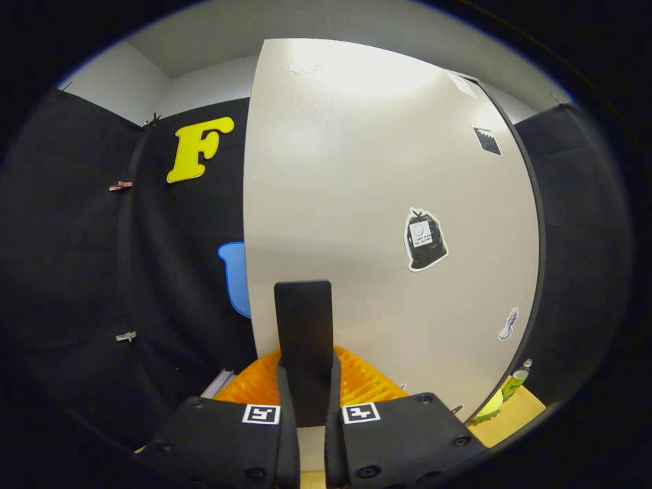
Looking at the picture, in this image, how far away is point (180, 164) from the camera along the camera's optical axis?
0.67 metres

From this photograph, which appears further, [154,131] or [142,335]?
[154,131]

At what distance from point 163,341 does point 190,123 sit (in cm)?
101.2

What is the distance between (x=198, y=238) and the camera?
26.09 inches

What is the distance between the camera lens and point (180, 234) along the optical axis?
657 mm

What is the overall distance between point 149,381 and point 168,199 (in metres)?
0.84

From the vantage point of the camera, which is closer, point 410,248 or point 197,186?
point 410,248

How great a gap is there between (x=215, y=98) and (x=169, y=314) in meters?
1.06

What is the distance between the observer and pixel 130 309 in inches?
21.80

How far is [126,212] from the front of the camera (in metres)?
0.62

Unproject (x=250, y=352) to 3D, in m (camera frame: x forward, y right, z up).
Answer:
(0.624, -0.247, -0.410)

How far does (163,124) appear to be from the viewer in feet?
2.22

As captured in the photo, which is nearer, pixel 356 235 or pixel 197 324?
pixel 356 235

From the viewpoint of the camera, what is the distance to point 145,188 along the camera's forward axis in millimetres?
652

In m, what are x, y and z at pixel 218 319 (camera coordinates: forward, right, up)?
(0.628, -0.350, -0.280)

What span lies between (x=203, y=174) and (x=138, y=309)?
628 mm

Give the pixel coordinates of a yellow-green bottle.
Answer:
[515, 384]

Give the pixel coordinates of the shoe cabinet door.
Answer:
(375, 204)

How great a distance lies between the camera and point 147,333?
1.833ft
